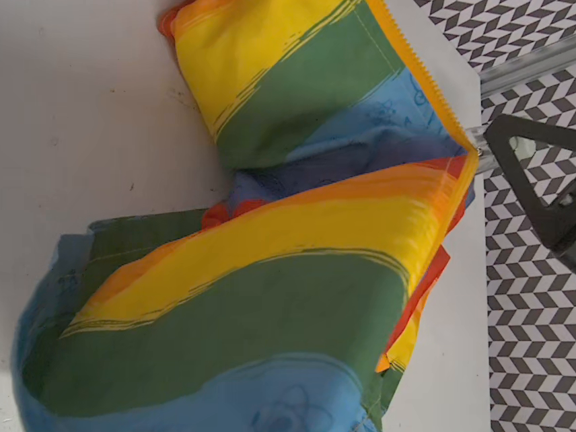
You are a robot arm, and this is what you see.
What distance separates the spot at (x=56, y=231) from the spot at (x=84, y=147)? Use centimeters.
5.7 cm.
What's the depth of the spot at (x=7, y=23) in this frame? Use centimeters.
27.0 cm.
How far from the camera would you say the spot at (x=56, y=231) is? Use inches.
10.5 in.
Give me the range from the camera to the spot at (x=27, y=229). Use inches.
10.0 in.
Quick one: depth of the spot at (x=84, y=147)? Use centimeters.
29.2 cm.
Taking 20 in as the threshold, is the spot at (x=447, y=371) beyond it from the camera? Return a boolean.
True
